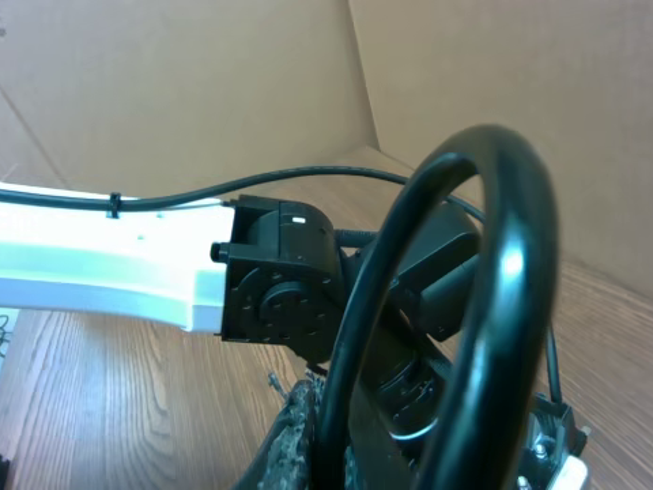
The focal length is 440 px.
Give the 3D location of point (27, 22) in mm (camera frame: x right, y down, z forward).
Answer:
(-480, -358, 720)

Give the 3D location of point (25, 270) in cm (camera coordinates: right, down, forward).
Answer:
(-14.8, 1.2, 22.1)

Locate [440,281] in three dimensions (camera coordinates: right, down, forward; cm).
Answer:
(6.4, 2.0, 24.6)

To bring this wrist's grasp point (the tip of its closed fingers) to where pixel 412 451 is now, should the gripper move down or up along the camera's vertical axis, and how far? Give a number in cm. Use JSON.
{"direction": "down", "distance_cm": 9.4}

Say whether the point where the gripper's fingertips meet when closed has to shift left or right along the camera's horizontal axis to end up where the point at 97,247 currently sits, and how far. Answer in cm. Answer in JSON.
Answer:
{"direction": "left", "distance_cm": 11.5}

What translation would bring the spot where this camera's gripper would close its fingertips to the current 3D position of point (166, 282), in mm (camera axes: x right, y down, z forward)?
(-84, -15, 133)

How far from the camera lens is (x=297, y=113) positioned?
959mm

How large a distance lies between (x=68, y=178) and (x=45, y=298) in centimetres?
71.7

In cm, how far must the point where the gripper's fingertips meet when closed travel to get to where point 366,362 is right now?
17.6

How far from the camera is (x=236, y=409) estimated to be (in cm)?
53.1

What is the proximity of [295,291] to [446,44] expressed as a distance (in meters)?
0.537

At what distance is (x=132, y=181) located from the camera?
88.8 cm

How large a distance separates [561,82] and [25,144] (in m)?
0.851

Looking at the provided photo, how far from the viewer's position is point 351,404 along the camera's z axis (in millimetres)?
78

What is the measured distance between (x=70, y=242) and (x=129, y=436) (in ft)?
1.377

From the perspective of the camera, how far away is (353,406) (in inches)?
3.09

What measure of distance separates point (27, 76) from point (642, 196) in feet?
2.990

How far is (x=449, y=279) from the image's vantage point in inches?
9.63

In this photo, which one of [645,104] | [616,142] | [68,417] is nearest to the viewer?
[645,104]

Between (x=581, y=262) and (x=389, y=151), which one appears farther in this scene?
(x=389, y=151)

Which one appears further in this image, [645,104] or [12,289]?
[645,104]

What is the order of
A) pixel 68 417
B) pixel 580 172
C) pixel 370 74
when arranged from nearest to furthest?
pixel 580 172
pixel 68 417
pixel 370 74

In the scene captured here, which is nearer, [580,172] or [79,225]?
[79,225]

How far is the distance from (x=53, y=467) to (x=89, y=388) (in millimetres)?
117

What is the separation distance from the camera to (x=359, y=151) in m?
1.025

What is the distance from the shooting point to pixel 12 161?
0.795 meters

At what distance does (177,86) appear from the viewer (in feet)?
2.771
